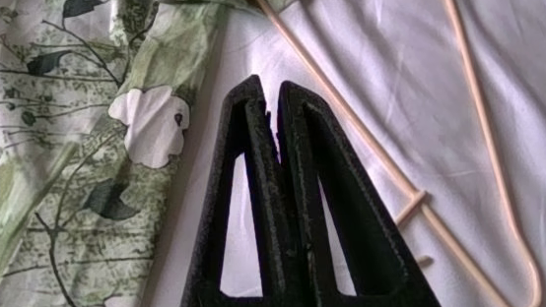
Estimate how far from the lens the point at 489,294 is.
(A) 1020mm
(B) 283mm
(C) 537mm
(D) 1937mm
(B)
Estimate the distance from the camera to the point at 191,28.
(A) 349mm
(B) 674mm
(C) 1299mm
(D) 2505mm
(A)
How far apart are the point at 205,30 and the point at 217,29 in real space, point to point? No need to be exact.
9mm
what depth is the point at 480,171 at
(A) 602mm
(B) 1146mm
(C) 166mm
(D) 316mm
(D)
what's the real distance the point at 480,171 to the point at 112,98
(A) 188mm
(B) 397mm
(A)
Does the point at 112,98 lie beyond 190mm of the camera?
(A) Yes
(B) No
(A)
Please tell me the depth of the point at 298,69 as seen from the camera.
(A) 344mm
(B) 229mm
(A)
